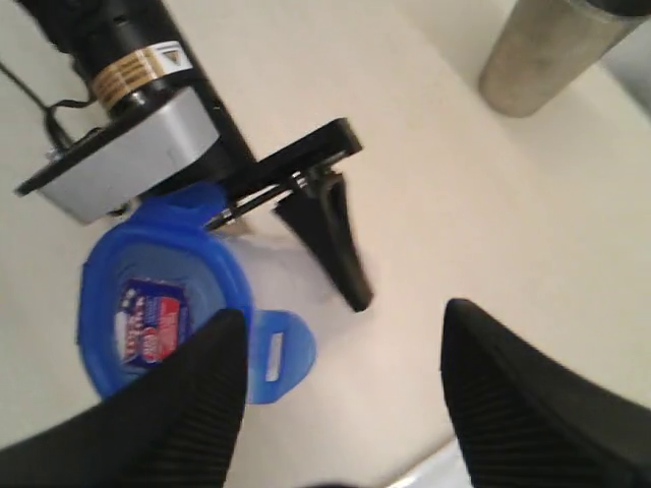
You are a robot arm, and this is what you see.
Q1. Point column 378, row 19 is how far from point column 383, row 242 (centimeters)? Reply in plain English.
A1. Around 21.9 cm.

Q2. Point column 597, row 198 is how far from point column 63, row 125 (centimeters)? Reply in plain English.
A2. Around 44.4 cm.

Q3. Point column 363, row 106 is how far from point column 203, row 368 (centimeters)? Reply in plain English.
A3. Around 37.8 cm.

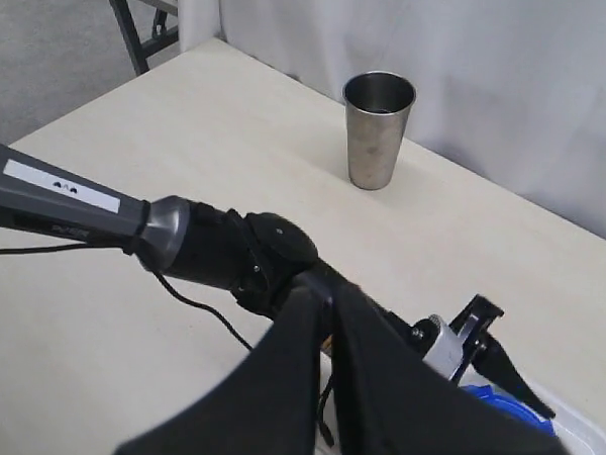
Q4. Point column 48, row 46 is how far from point column 71, row 327 (centimeters)? Reply in plain English.
A4. Around 234.0 cm.

Q5. Point column 47, row 38 is how far from point column 113, row 26 (centimeters)? Reply in plain English.
A5. Around 32.1 cm.

Q6. Point column 112, row 414 is how far from point column 14, row 326 (centimeters)? Reply in plain English.
A6. Around 16.9 cm.

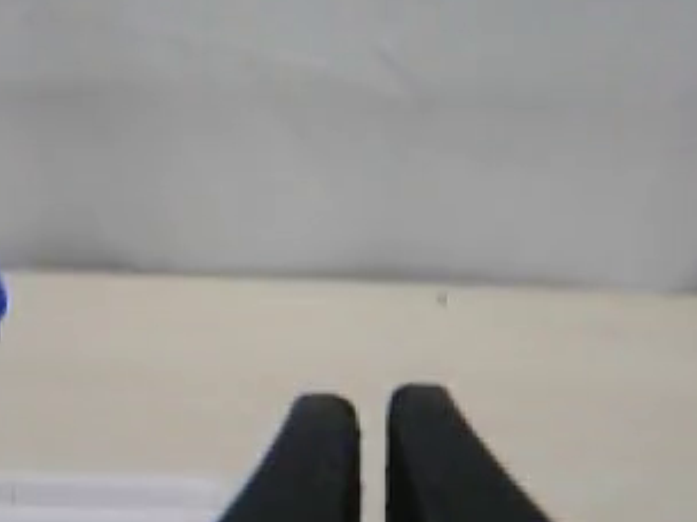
Q7. Point column 695, row 200 is how far from point column 588, row 198 (centimeters)? Reply in plain English.
A7. Around 6.7 cm.

Q8. Point column 491, row 433 is how far from point column 26, row 163 (centimeters)? Reply in plain English.
A8. Around 33.2 cm.

Q9. Point column 170, row 431 is how far from point column 257, row 426 (centimeters)? Reply in plain English.
A9. Around 4.2 cm.

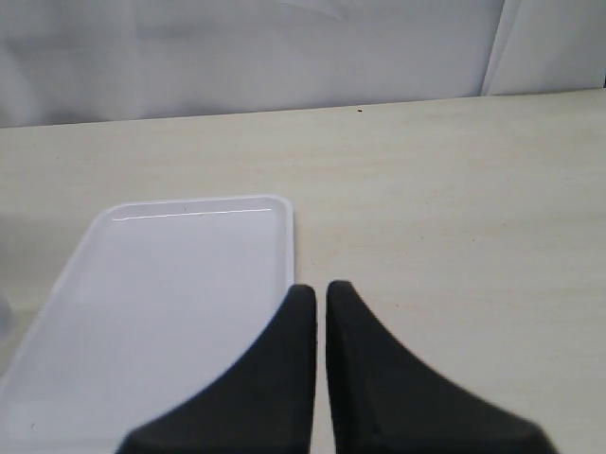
Q10. Point column 427, row 63 is how far from point column 60, row 364 (centimeters)? Reply in plain English.
A10. Around 56.0 cm.

Q11. Point column 211, row 217 is how far from point column 329, row 203 (centimeters)? Reply in plain English.
A11. Around 12.1 cm.

Q12. Point column 452, row 54 is how far from point column 358, row 429 (centimeters)? Reply in plain English.
A12. Around 65.6 cm.

